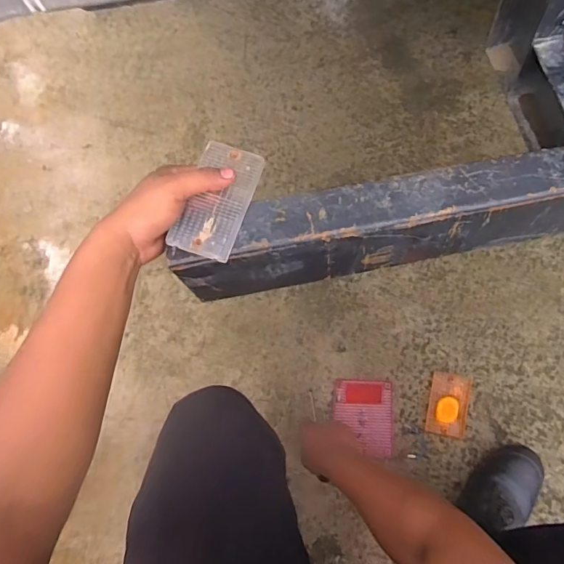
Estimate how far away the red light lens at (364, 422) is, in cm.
88.6
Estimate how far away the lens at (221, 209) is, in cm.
45.5
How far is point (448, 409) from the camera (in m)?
0.889
